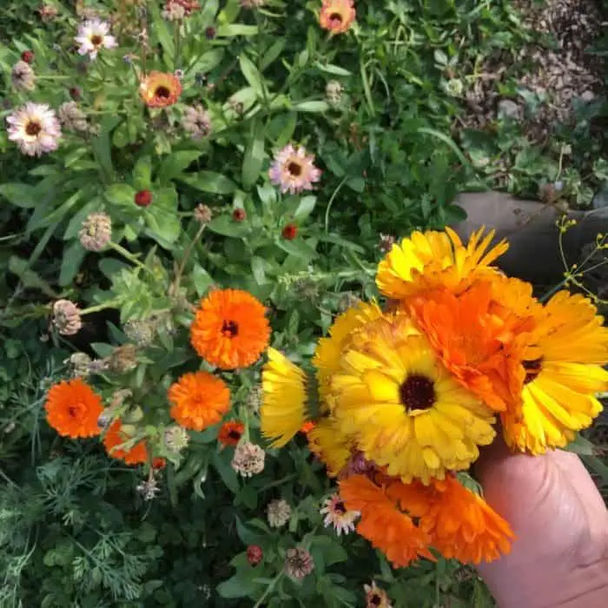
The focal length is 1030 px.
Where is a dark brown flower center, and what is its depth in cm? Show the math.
Position in the image: (417, 393)
Edge pixels: (416, 409), (418, 373)
Apparent size = √((418 - 416)² + (409 - 373)²) = 36 px
Physical size ≈ 1.6 cm
Depth = focal length · physical size / apparent size = 1030 · 1.6 / 36 = 45.8 cm
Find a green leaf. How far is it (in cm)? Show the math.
Position in the image: (253, 157)
Edge pixels: (247, 189), (259, 125)
Apparent size = √((259 - 247)² + (189 - 125)²) = 65 px
Physical size ≈ 5.0 cm
Depth = focal length · physical size / apparent size = 1030 · 5.0 / 65 = 79.2 cm
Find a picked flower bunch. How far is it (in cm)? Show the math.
Position in the image: (439, 393)
Edge pixels: (329, 505), (564, 291)
Apparent size = √((564 - 329)² + (505 - 291)²) = 318 px
Physical size ≈ 14.7 cm
Depth = focal length · physical size / apparent size = 1030 · 14.7 / 318 = 47.6 cm
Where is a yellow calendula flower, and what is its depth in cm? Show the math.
Position in the image: (407, 404)
Edge pixels: (352, 340), (465, 468)
Apparent size = √((465 - 352)² + (468 - 340)²) = 171 px
Physical size ≈ 7.7 cm
Depth = focal length · physical size / apparent size = 1030 · 7.7 / 171 = 46.4 cm
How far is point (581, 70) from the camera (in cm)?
98.0
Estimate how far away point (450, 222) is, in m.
0.850
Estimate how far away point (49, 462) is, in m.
0.831
